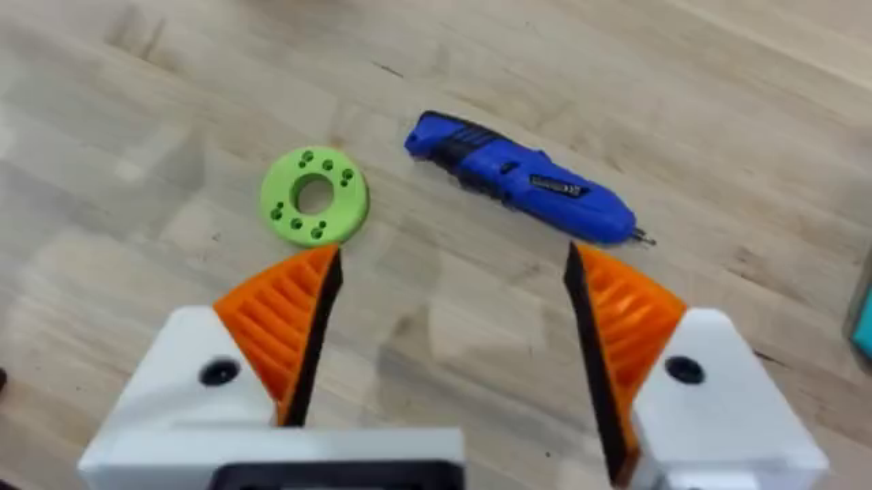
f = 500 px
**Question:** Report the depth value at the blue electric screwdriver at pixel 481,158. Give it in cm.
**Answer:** 40.1 centimetres

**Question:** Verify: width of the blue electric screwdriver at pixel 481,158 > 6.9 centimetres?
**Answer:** no

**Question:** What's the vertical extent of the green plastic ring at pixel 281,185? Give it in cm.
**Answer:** 2.0 centimetres

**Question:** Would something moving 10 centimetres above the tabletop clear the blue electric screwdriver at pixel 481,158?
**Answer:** yes

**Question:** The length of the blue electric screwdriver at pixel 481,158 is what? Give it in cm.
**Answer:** 21.3 centimetres

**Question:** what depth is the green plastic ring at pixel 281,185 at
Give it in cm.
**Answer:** 41.3 centimetres

